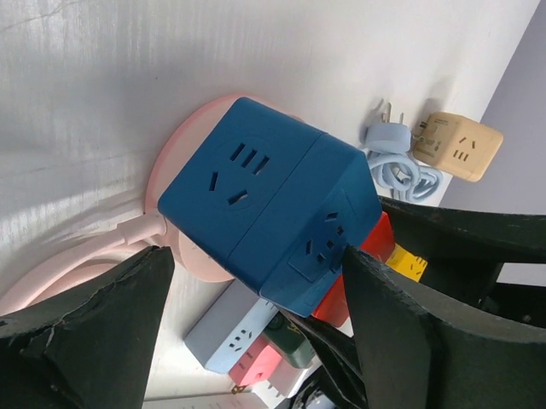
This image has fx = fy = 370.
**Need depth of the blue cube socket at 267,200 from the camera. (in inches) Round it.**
Around 5 inches.

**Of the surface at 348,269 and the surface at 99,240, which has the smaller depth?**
I'd say the surface at 348,269.

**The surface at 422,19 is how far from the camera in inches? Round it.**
I'd say 12 inches.

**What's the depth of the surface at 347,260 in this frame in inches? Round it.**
6 inches from the camera.

